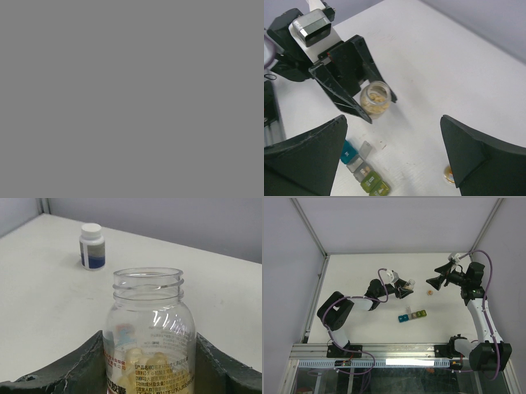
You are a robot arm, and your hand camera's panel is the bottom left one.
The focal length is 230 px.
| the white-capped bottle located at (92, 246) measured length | 9.2 cm. |
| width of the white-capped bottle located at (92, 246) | 4.9 cm. |
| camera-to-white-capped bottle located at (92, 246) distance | 44.5 cm. |
